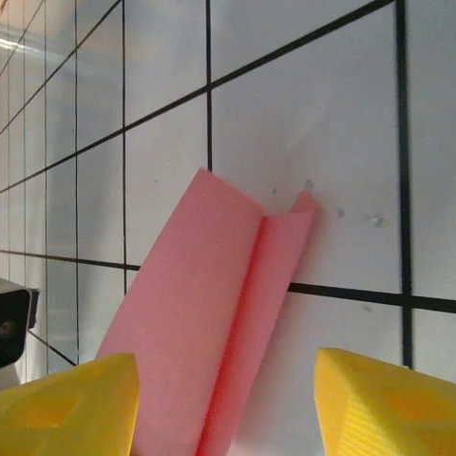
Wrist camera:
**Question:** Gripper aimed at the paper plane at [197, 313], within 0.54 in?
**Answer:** No.

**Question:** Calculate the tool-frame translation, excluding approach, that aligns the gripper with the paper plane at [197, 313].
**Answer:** Left 1.0 cm, then down 2.7 cm.

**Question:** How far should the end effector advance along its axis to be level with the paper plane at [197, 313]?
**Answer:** 5.6 cm.

